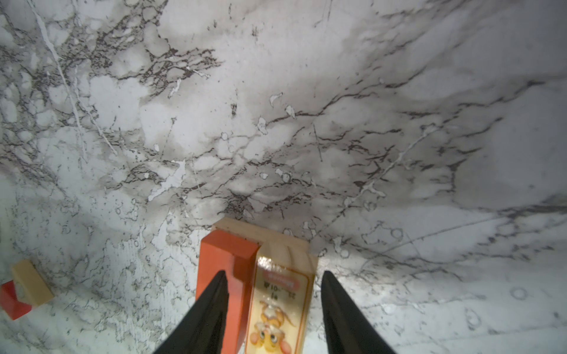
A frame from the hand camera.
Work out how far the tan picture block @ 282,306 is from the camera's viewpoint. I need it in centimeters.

9.5 centimeters

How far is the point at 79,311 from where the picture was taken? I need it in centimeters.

20.9 centimeters

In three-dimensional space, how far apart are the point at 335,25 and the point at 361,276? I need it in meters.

0.127 meters

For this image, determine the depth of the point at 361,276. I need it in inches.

4.4 inches

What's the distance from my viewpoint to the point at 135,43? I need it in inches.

5.7 inches

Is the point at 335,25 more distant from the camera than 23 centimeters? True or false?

false

